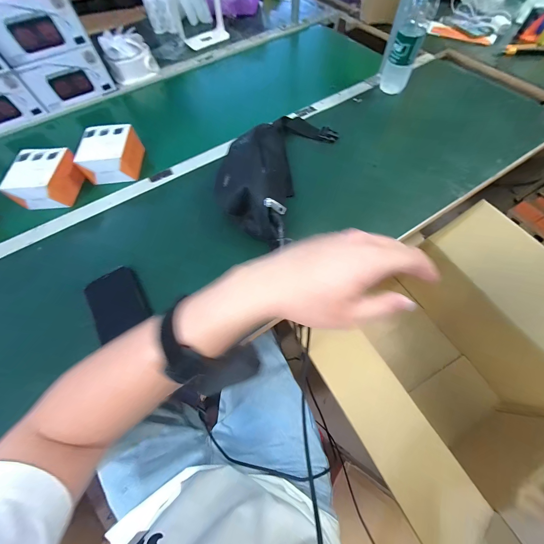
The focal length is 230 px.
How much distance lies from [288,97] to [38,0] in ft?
2.519

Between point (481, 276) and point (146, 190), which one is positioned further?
point (481, 276)

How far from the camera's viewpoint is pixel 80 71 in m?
0.610

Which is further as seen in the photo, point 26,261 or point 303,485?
point 26,261

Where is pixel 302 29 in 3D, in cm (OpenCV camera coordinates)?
(10.6, -85.2, 81.8)

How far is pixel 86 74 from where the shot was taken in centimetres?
61.9

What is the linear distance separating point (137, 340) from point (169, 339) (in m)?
0.038

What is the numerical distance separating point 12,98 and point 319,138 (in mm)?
768

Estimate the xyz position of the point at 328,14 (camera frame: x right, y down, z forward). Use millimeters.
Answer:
(204, -932, 844)

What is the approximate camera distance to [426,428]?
1.505ft

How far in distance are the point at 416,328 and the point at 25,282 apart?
3.384ft

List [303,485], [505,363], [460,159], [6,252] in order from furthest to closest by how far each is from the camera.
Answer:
[505,363] → [460,159] → [6,252] → [303,485]

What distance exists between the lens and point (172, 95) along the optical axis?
0.774 meters

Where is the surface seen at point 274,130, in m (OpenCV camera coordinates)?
(0.006, -0.318, 0.524)

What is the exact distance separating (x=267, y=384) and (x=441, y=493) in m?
0.341

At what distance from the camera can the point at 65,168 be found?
0.500 metres

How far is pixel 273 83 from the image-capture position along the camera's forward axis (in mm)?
928

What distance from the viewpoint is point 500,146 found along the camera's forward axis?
1.687 feet

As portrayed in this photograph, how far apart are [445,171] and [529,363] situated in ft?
1.783

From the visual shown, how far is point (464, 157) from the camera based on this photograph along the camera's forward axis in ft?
1.674

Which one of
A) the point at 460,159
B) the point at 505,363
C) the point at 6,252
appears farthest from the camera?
the point at 505,363

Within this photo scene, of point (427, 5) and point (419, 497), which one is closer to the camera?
point (419, 497)

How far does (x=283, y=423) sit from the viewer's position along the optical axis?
1.460 feet
